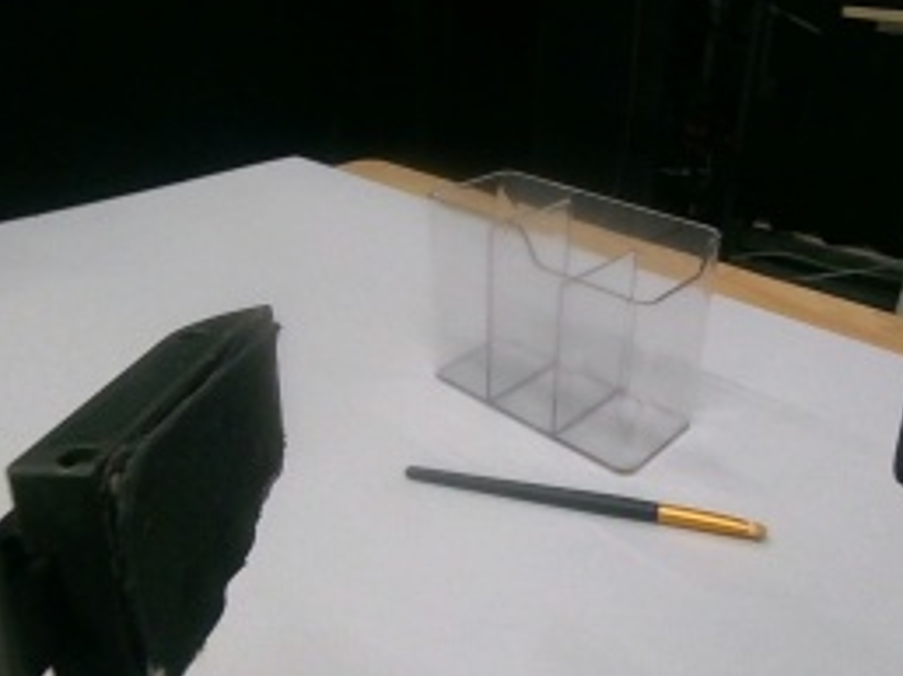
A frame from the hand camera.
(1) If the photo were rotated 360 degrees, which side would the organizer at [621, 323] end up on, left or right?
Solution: right
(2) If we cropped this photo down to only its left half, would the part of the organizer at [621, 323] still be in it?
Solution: no
